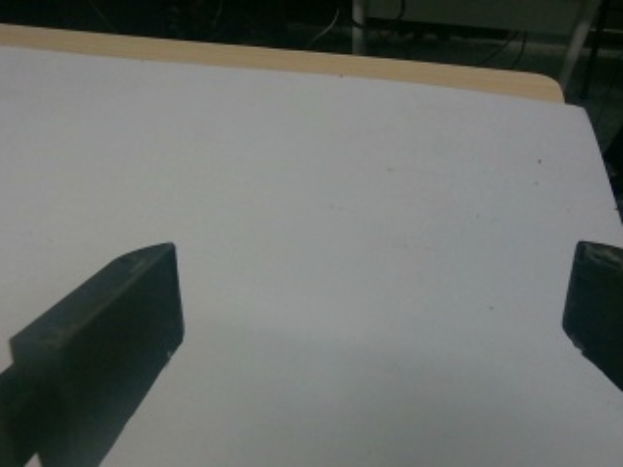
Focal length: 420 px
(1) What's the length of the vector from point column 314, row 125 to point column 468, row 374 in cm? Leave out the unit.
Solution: 21.1
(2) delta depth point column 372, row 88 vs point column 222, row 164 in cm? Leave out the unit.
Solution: 6.2
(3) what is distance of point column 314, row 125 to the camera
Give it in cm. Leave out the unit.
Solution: 32.0
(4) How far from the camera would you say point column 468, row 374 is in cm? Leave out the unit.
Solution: 17.9
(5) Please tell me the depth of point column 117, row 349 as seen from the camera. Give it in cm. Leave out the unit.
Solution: 7.0
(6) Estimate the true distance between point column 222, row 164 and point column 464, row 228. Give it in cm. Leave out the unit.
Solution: 16.4
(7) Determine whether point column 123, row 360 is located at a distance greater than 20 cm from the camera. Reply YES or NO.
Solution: NO
